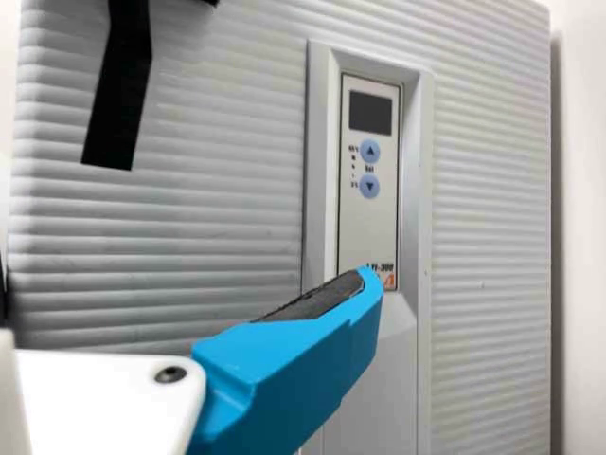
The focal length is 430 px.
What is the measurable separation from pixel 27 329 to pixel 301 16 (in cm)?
19.3

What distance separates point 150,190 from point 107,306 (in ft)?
0.175

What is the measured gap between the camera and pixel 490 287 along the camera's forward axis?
11.14 inches

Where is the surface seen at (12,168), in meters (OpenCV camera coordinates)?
(-0.117, -0.024, 0.173)

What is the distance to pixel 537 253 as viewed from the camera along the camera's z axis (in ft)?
1.002

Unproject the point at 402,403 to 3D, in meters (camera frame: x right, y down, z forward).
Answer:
(0.057, 0.101, 0.245)

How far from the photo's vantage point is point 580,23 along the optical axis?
1.015 feet

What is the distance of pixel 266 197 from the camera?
0.699ft

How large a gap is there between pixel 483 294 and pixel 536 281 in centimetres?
5.4

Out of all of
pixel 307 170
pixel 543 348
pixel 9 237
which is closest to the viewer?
pixel 9 237

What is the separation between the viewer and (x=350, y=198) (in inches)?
9.34

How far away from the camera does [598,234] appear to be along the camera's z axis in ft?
0.978

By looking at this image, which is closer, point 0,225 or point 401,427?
point 0,225

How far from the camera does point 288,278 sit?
0.712 ft

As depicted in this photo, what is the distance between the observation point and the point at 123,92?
187 millimetres

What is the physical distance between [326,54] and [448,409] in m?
0.221

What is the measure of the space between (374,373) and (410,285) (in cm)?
5.4

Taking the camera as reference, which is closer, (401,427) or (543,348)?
(401,427)

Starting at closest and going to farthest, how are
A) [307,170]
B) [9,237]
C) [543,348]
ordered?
[9,237], [307,170], [543,348]

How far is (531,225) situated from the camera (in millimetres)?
303

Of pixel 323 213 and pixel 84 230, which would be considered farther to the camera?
pixel 323 213

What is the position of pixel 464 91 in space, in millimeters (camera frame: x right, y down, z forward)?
(103, -86, 274)

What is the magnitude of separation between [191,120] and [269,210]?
0.184 feet
